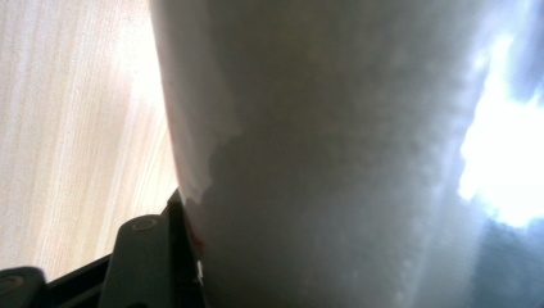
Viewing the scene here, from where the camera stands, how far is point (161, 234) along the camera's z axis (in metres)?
0.070

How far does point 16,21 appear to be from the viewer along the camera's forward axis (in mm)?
134

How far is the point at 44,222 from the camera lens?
18.7 cm

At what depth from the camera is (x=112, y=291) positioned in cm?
5.1

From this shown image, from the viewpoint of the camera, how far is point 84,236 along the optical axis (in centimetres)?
22.4

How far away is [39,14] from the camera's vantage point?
14.2cm

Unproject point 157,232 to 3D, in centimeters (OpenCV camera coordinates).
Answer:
(-2.9, 2.0, 7.0)

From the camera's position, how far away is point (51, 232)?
0.195m

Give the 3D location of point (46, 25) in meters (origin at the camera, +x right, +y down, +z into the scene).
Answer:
(-0.119, -0.068, 0.146)

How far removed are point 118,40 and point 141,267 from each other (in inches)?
7.01

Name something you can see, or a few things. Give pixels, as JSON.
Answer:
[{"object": "bag", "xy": [334, 154]}]

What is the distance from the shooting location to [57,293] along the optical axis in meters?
0.060
